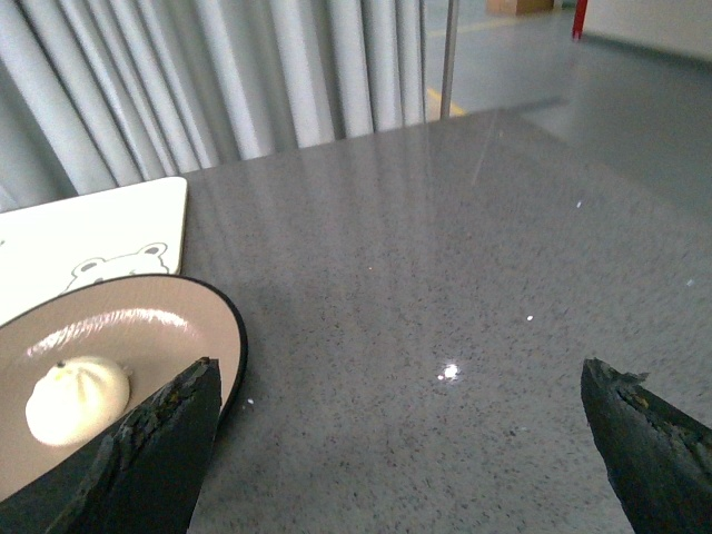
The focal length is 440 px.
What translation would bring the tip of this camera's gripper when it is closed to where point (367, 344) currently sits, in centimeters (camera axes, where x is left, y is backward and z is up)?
(-0.1, -24.9, -3.4)

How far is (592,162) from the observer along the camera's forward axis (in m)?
0.534

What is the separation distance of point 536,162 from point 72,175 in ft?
2.100

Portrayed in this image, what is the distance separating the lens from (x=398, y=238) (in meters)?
0.461

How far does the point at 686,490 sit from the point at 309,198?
0.514 meters

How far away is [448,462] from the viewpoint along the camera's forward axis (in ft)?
0.869

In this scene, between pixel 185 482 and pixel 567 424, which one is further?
pixel 567 424

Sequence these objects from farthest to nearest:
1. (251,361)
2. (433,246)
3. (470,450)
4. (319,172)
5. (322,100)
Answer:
(322,100) > (319,172) > (433,246) > (251,361) > (470,450)

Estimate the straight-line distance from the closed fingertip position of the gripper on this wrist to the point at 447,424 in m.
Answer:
0.206

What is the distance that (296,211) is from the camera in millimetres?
531

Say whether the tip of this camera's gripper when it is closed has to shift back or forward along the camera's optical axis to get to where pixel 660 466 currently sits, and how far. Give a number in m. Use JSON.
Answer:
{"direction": "back", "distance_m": 0.024}

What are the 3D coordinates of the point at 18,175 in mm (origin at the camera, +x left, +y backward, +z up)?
(474, -615, 136)

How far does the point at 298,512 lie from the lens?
0.252 m

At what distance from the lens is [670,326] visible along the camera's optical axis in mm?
325

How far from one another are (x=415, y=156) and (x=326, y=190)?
0.141 metres

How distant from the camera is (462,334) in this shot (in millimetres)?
345

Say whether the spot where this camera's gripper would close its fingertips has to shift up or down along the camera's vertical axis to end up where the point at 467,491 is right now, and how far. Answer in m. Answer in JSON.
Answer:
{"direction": "down", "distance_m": 0.102}

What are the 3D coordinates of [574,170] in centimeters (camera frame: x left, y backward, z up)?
(-26.1, -52.6, 12.1)

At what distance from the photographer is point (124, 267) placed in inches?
18.62

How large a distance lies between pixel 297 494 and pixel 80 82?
1.893 ft

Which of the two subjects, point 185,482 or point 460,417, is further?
point 460,417

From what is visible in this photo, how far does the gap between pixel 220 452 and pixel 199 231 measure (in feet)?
0.988

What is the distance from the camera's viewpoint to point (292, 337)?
14.38 inches

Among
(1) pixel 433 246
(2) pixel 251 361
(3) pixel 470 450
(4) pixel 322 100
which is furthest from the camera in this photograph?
(4) pixel 322 100

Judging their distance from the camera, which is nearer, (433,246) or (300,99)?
(433,246)

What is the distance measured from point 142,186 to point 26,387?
37.0cm

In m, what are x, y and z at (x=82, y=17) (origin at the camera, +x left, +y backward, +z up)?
(0.319, -0.512, 0.298)
